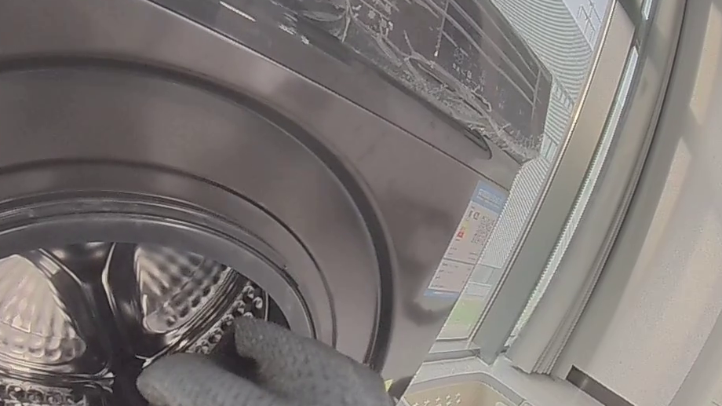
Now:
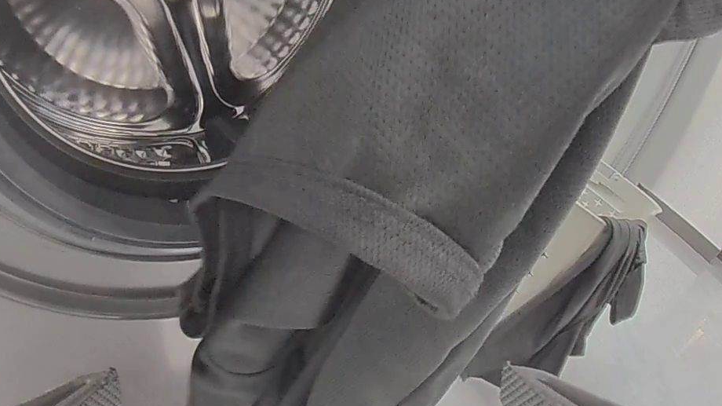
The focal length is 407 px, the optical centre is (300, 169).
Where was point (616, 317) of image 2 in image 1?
out of view
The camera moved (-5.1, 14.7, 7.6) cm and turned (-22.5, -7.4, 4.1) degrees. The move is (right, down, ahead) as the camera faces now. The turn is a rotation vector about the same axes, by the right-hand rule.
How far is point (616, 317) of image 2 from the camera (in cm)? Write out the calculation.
Match in image 1: out of view, so can't triangulate
Depth by eye ≈ 55.4 cm
